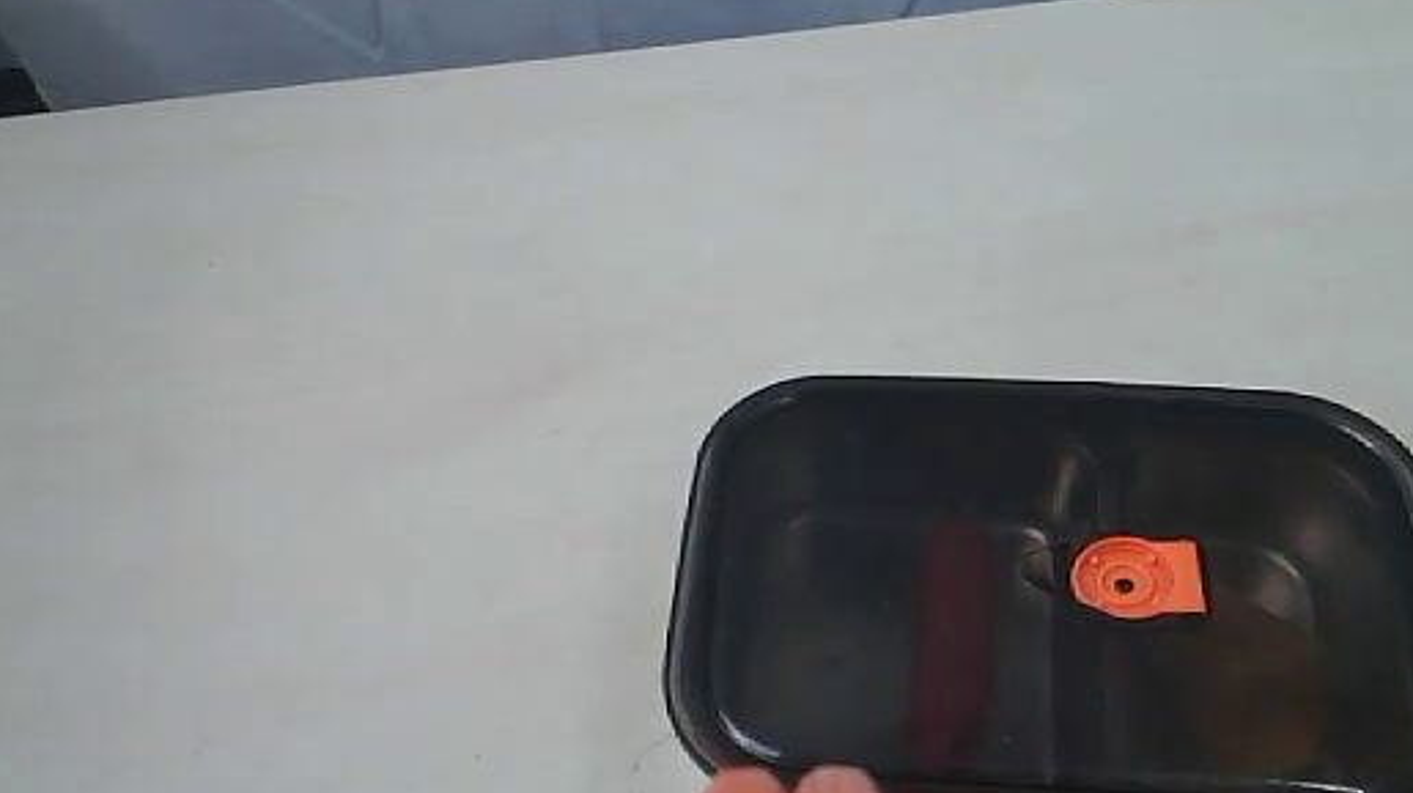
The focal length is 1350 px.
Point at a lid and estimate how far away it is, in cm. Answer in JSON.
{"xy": [1068, 605], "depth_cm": 39.7}
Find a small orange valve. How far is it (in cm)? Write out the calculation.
Location: (1129, 577)
Edge pixels: (1071, 577), (1200, 577)
Size in pixels = 1200 - 1071 = 129 px
Actual size ≈ 3.7 cm
Distance from the camera = focal length * actual size / size in pixels = 1350 * 3.7 / 129 = 38.7 cm
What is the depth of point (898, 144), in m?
0.627
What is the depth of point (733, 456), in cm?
43.8
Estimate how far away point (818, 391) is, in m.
0.448
